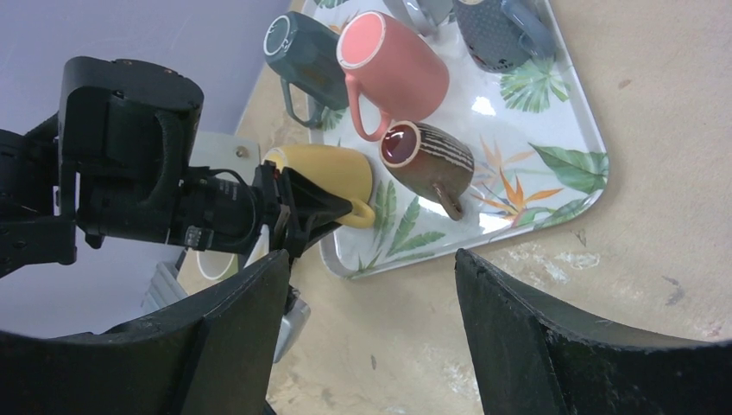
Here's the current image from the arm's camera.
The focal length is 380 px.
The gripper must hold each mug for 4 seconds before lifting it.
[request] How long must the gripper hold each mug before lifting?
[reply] It must hold each mug for 4 seconds.
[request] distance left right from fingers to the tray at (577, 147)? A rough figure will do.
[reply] right by 18 cm
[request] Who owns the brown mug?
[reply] Can't tell from the photo.
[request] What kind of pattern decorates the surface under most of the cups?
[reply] Tropical leaves and orange flowers
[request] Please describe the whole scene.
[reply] Several mugs in different colours, including pink, yellow and brown, lie on a white tray with a leaf and flower print. The tray rests on a worn beige surface. A black robot arm reaches in from the left with its gripper by the yellow mug, and two dark gripper fingers show at the bottom of the view.
